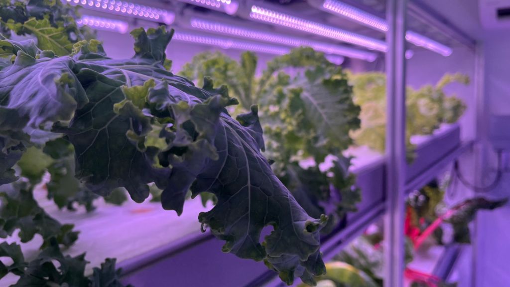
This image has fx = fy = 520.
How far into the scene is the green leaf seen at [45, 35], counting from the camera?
Along the camera's viewing axis, the green leaf seen at [45, 35] is 65.8 cm out.
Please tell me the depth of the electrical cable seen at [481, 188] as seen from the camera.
The depth of the electrical cable seen at [481, 188] is 224.2 cm.
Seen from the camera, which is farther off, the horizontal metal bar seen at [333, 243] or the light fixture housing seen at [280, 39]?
Comparing the horizontal metal bar seen at [333, 243] with the light fixture housing seen at [280, 39], the object at greater depth is the light fixture housing.
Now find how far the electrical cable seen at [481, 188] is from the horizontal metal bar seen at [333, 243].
The direct distance between the horizontal metal bar seen at [333, 243] and the electrical cable seen at [481, 188] works out to 150.5 cm.
